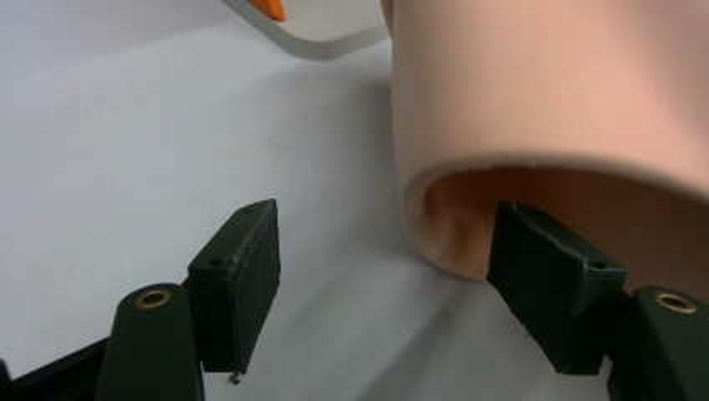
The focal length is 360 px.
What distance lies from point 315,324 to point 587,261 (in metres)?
0.080

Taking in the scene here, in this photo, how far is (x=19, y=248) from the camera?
116 mm

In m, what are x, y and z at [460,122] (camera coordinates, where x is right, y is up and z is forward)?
(0.026, 0.018, 0.086)

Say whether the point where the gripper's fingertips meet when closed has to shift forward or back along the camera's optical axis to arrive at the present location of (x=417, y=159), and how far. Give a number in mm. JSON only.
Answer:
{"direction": "back", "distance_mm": 18}

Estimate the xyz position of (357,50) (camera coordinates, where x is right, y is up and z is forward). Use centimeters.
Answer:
(0.3, 9.0, 21.7)

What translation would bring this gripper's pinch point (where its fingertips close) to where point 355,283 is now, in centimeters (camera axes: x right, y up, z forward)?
(-1.0, -2.3, 1.5)

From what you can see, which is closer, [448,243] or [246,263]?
[246,263]

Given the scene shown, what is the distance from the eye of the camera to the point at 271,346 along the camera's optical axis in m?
0.111

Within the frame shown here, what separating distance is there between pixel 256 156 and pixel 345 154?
39 mm

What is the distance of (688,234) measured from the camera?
0.099 m

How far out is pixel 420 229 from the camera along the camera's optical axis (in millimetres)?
120

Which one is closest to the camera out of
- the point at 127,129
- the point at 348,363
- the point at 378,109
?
the point at 348,363

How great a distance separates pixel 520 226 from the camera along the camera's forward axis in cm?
8.4

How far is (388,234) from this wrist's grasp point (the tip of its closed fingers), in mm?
31

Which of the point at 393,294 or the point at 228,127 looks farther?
the point at 228,127

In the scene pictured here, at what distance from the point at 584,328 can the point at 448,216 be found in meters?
0.070

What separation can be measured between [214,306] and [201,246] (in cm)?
6.7

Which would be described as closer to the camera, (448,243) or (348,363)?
(348,363)

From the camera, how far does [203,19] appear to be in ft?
0.704

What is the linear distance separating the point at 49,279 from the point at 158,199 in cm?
4.1

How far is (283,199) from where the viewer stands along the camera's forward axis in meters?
0.145

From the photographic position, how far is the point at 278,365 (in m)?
0.108

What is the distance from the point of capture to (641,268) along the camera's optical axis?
0.107m

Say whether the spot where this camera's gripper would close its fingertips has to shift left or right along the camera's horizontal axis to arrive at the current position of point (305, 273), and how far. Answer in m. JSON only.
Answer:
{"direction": "left", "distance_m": 0.027}

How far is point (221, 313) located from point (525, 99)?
0.258 ft

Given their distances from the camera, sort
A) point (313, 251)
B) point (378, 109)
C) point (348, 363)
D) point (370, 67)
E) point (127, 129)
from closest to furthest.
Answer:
point (348, 363) → point (313, 251) → point (127, 129) → point (378, 109) → point (370, 67)

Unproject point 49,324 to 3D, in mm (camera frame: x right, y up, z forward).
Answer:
(-88, -37, 105)
